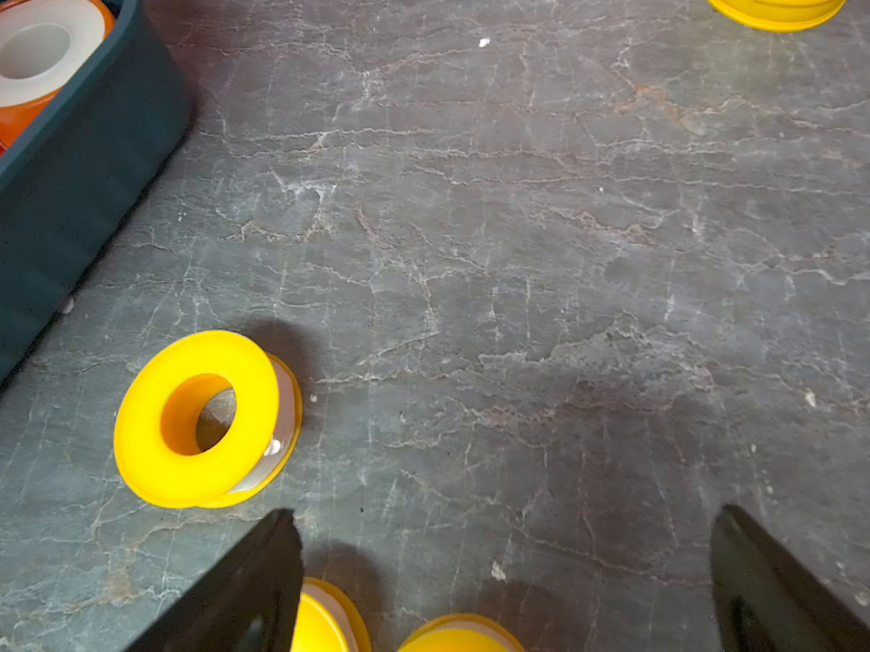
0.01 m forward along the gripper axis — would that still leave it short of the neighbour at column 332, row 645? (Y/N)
Y
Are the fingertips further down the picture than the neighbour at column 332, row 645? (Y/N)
N
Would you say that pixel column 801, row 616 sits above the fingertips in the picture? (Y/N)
N
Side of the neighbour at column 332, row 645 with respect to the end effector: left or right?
Left
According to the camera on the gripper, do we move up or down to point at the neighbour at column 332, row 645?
Down
